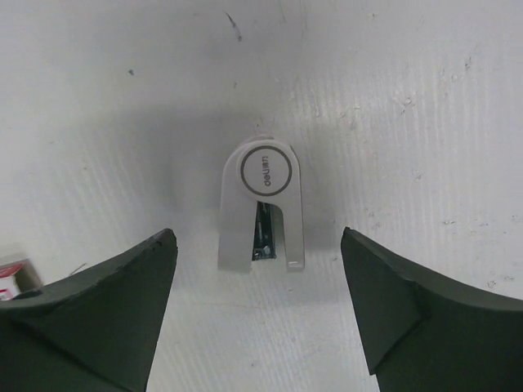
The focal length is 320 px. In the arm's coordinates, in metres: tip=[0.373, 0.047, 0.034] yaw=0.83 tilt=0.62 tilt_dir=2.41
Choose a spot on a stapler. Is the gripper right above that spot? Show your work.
Stapler: at (260, 180)
Where the gripper would land: (259, 235)
Offset right in the image ≈ 0.001 m
Offset up in the image ≈ 0.029 m
Image right, in the arm's axes = (cos(yaw), sin(yaw)) = (cos(0.83), sin(0.83)) = (0.675, 0.738)
Image up, in the arm's axes = (-sin(yaw), cos(yaw)) = (-0.738, 0.675)
Move = offset right * image right + offset up * image up = 0.001 * (0.675, 0.738) + 0.029 * (-0.738, 0.675) = (-0.021, 0.020) m
New position = tip + move = (0.373, 0.047) + (-0.021, 0.020) = (0.352, 0.067) m
Distance to move = sqrt((-0.021)^2 + 0.020^2) = 0.029 m
Lined up (within 0.02 m)? 0.029 >= 0.02, so no
